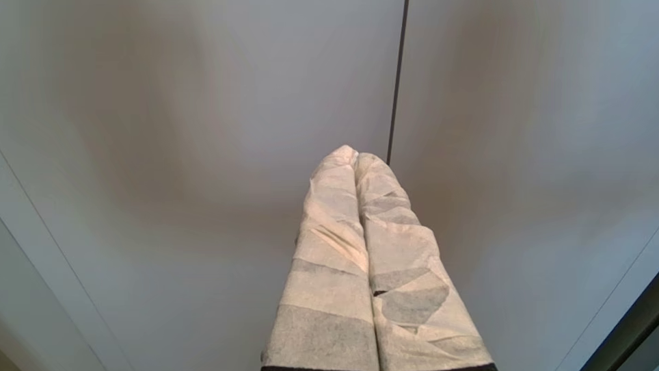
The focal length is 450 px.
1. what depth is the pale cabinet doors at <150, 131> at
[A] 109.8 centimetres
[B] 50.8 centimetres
B
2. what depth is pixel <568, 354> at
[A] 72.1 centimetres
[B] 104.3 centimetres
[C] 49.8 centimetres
B
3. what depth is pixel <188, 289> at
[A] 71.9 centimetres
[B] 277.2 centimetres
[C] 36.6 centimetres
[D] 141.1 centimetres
A
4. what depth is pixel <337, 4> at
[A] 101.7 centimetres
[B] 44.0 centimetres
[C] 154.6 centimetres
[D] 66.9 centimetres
B
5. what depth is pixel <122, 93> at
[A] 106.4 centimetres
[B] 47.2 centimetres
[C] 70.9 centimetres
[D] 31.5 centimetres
B
